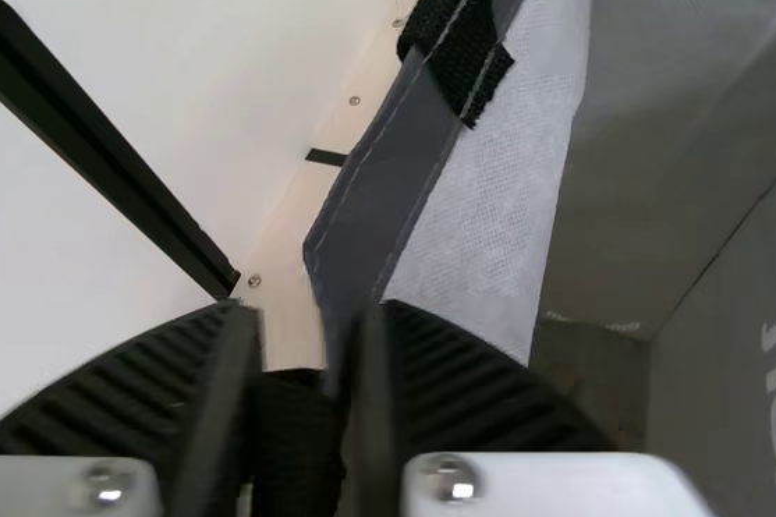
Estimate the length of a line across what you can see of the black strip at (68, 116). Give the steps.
True span ~ 4.1 cm
Edge pixels: (44, 139), (89, 97)
Span in pixels = sqrt((89 - 44)**2 + (139 - 97)**2) = 62 px
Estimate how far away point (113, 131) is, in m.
0.382
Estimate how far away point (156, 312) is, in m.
0.473
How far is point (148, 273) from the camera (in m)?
0.452
